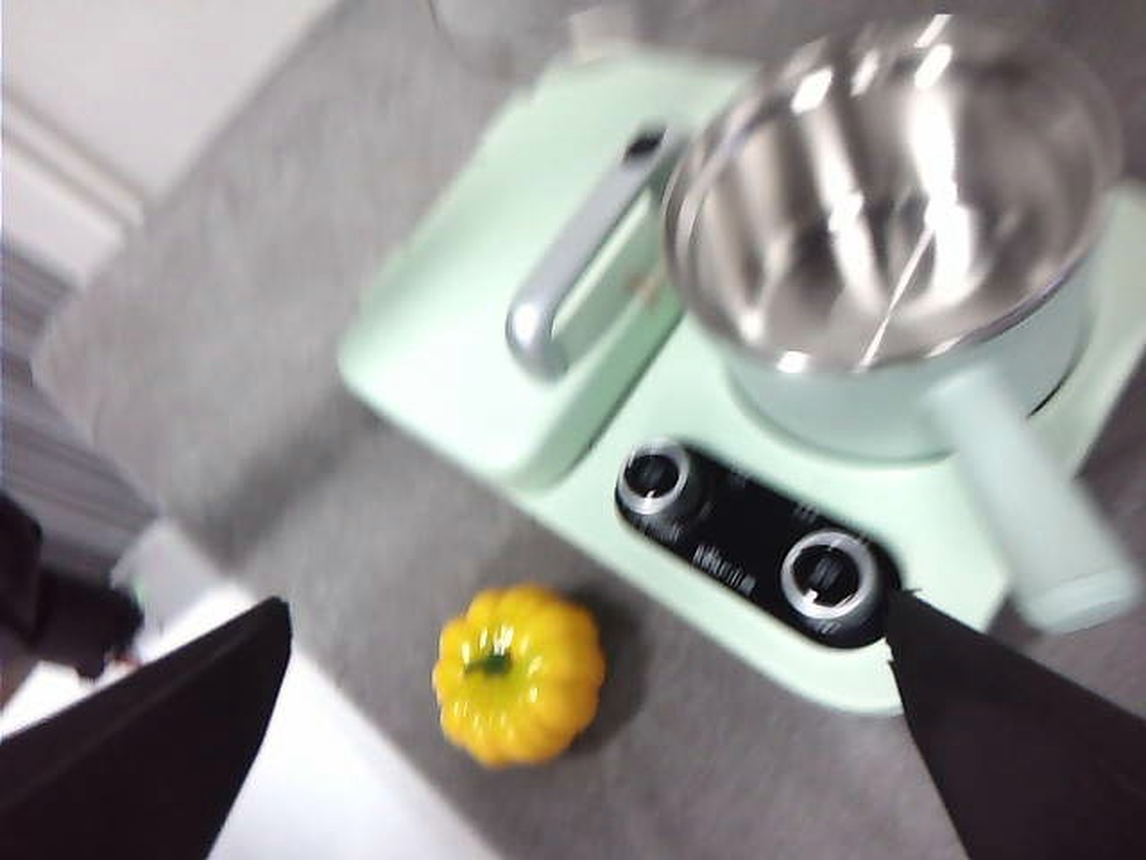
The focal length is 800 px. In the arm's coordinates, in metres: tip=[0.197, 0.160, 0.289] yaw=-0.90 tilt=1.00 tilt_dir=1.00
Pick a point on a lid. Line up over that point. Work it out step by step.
Lid: at (427, 357)
Going straight down, the gripper lands at: (877, 816)
Offset right in the picture: about -0.175 m
Offset up in the picture: about 0.215 m
Picture right, in the arm's axes = (cos(yaw), sin(yaw)) = (cos(-0.90), sin(-0.90)) = (0.622, -0.783)
Picture up, in the arm's axes = (-sin(yaw), cos(yaw)) = (0.783, 0.622)
Move = offset right * picture right + offset up * picture up = -0.175 * (0.622, -0.783) + 0.215 * (0.783, 0.622) = (0.059, 0.271) m
Goal = tip + move = (0.197, 0.160) + (0.059, 0.271) = (0.256, 0.431) m
Distance to move = sqrt(0.059^2 + 0.271^2) = 0.277 m
Lined up already (within 0.02 m)? 0.277 >= 0.02, so no
